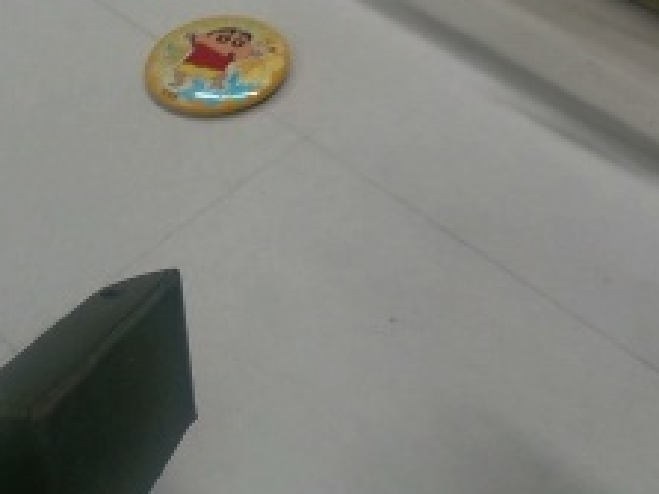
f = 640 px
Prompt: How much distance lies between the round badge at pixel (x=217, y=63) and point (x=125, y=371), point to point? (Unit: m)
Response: The round badge at pixel (x=217, y=63) and point (x=125, y=371) sit about 0.141 metres from each other.

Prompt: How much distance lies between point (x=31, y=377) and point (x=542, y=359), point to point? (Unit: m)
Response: Point (x=31, y=377) and point (x=542, y=359) sit about 0.109 metres from each other.

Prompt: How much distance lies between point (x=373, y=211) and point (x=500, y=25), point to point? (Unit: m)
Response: Point (x=373, y=211) and point (x=500, y=25) sit about 0.093 metres from each other.

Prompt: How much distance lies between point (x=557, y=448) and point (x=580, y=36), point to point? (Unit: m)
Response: Point (x=557, y=448) and point (x=580, y=36) sit about 0.144 metres from each other.

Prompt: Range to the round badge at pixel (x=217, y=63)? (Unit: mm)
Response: Measured from the camera, the round badge at pixel (x=217, y=63) is 200 millimetres away.

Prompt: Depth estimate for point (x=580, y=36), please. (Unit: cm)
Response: The z-distance from the camera to point (x=580, y=36) is 21.1 centimetres.

